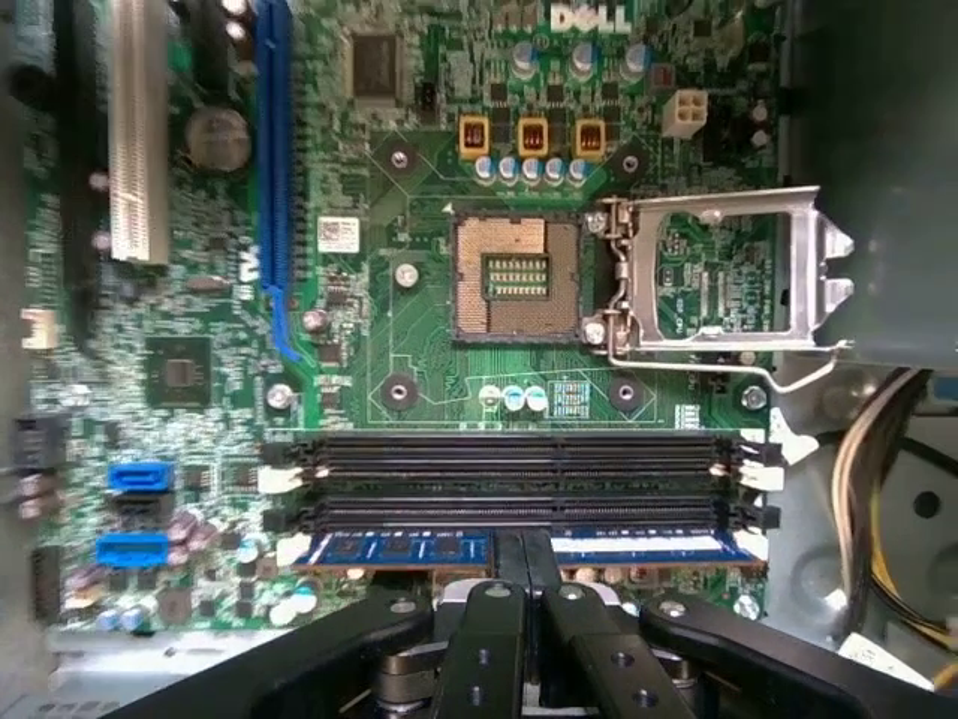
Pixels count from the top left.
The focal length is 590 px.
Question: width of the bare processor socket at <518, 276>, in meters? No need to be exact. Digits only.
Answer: 0.04

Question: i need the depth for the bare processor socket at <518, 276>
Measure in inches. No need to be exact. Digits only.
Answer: 8

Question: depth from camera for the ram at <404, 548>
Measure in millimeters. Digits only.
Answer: 179

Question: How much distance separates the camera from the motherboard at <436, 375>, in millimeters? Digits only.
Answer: 195

